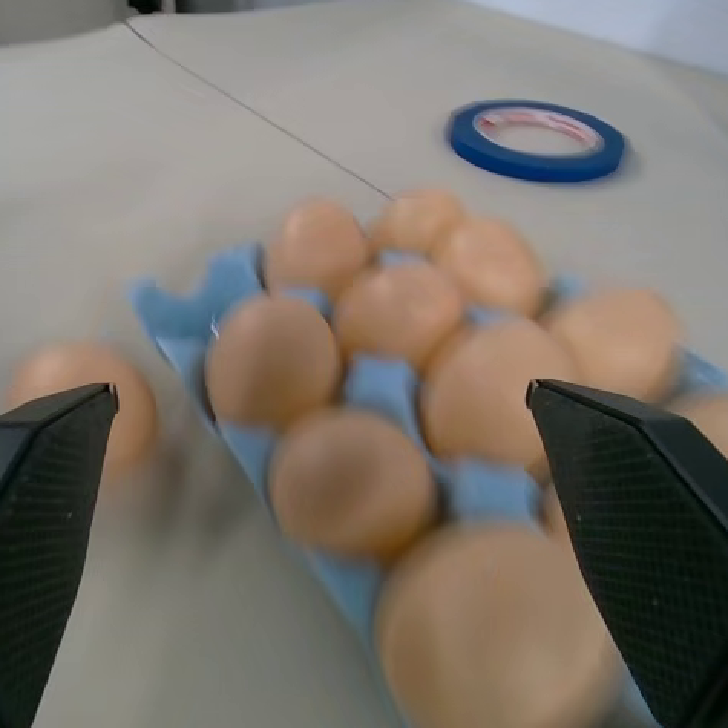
Input: Does the egg @ [353, 491] fit in 2 centimetres of space side to side? (yes/no)
Output: No
Input: Tell me how far into the scene the egg @ [353, 491] sits, measured from the camera. Round it.
Output: Approximately 14 centimetres
